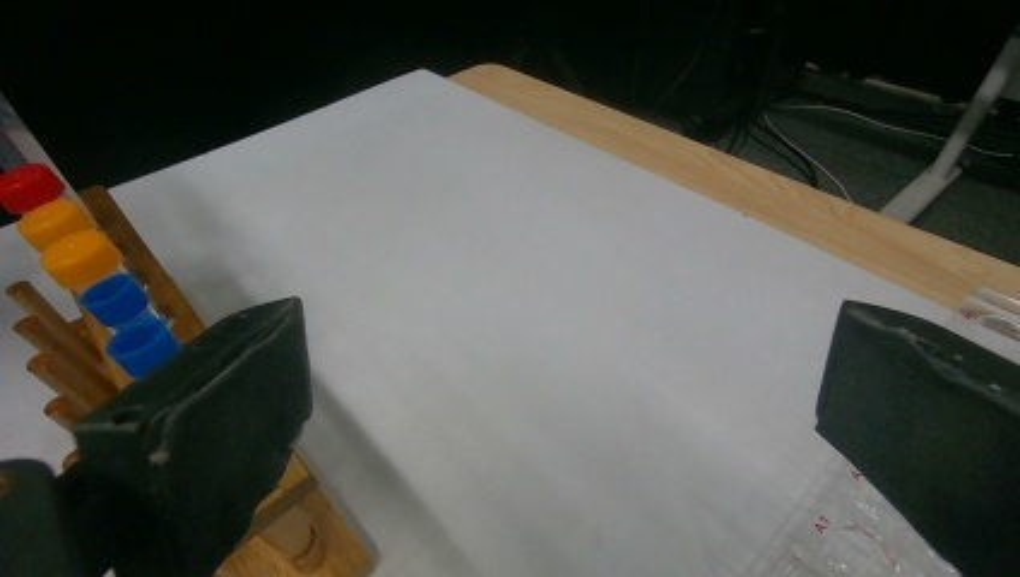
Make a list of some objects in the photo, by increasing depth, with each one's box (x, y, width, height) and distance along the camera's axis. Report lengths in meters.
- tube with orange cap: [41, 228, 139, 149], 0.179 m
- wooden test tube rack: [7, 188, 366, 389], 0.188 m

